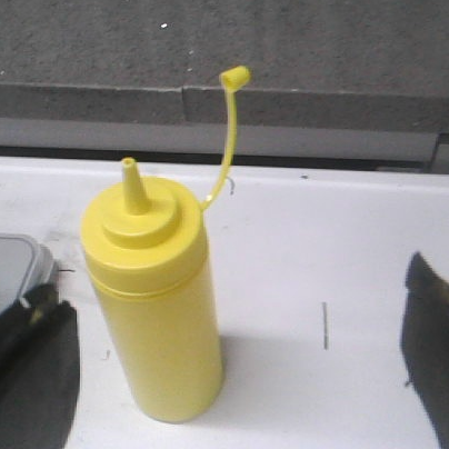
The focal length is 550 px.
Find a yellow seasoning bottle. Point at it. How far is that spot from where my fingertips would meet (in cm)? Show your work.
Where the fingertips would meet: pixel (238, 319), depth ~ 11.7 cm
Yellow seasoning bottle: pixel (145, 240), depth ~ 24.8 cm
Forward = object depth - fingertip depth = 24.8 - 11.7 = 13.1 cm
Right of the fingertips ~ -3.9 cm
Down from the fingertips ~ 0.0 cm
Straight-line distance = sqrt(forward**2 + right**2 + down**2) = sqrt(13.1**2 + (-3.9)**2 + 0.0**2) = 13.7 cm
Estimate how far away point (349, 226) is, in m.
0.468
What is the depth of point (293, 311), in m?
0.410
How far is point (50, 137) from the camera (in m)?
0.533
